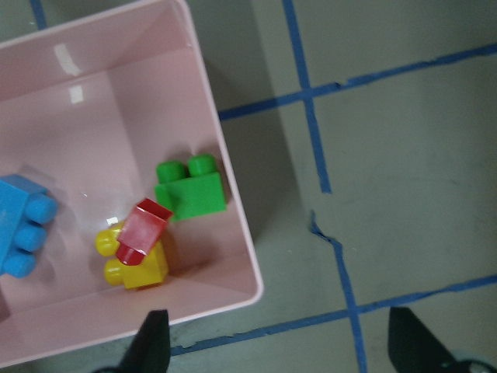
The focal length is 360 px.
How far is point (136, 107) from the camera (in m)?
0.363
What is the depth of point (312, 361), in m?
0.398
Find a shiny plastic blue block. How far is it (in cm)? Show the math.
Location: (26, 207)
Edge pixels: (28, 180), (28, 273)
Span in the image = 273 - 180 = 93 px
Actual span ≈ 9.5 cm
Depth = focal length * actual span / span in the image = 360 * 9.5 / 93 = 36.8 cm
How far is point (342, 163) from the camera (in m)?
0.370
